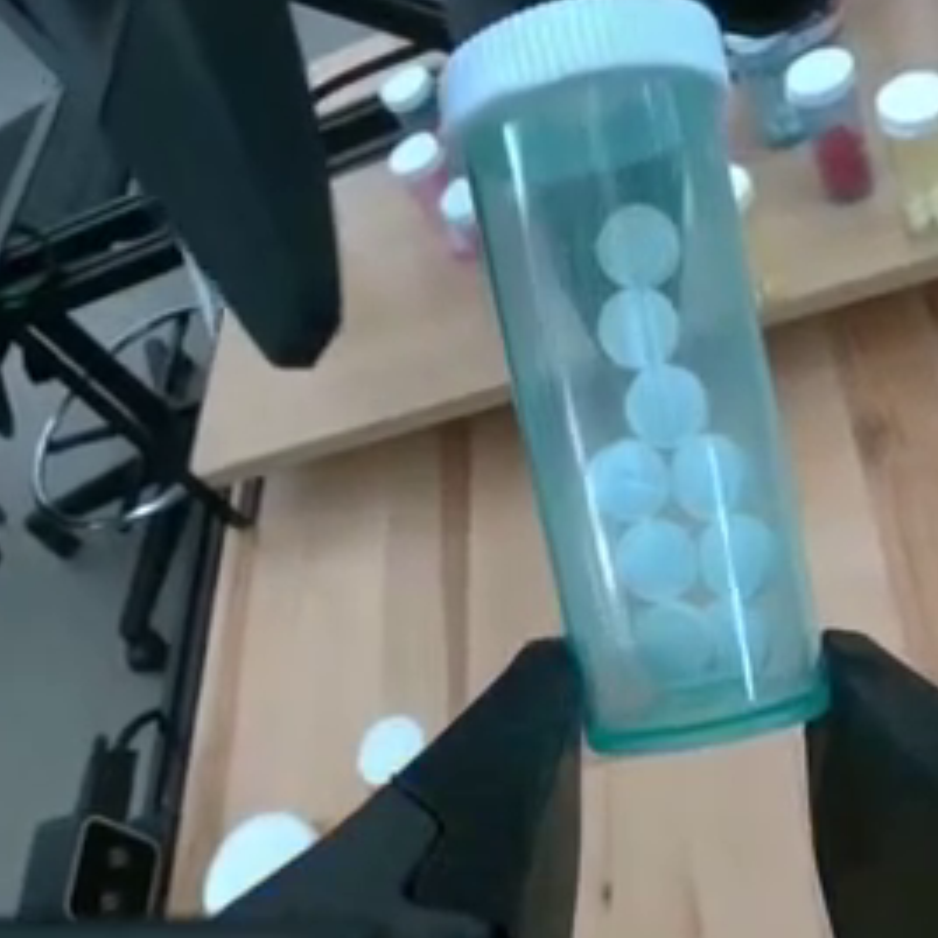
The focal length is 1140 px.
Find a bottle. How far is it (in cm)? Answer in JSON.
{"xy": [586, 82], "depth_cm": 9.4}
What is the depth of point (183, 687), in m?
0.539
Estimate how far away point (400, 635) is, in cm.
50.6
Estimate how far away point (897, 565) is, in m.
0.430
